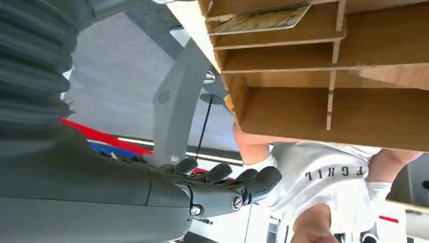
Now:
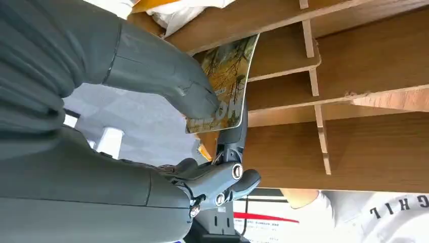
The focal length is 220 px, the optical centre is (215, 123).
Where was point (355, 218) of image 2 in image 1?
[293, 179]
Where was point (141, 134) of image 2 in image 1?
[96, 73]
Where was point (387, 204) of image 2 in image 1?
[319, 170]
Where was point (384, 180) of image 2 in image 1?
[350, 135]
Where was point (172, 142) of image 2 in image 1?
[129, 88]
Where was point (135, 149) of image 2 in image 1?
[86, 88]
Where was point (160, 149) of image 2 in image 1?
[114, 93]
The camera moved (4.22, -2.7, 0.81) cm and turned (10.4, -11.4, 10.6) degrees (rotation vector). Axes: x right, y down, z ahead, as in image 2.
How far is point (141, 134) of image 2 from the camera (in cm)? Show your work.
Match in image 1: (96, 73)
Lens distortion: small
Corrected for the turn = (96, 73) rotated by (-10.4, 11.4, -10.6) degrees = (146, 133)
Shift in x = 146 − 141 = 5 px, too small to triangulate
Depth ≈ 300.3 cm
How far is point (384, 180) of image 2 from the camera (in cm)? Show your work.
Match in image 1: (350, 135)
Lens distortion: small
Corrected for the turn = (350, 135) rotated by (-10.4, 11.4, -10.6) degrees = (427, 147)
Shift in x = 427 − 384 = 43 px
Pixels from centre = 427 − 215 = 212 px
Depth = (focal length × move right − pixels from centre × move ahead) ÷ shift = (220 × 4.22 − 212 × 0.81) ÷ 43 = (928.4 − 171.72) ÷ 43 = 756.68 ÷ 43 = 17.6 cm
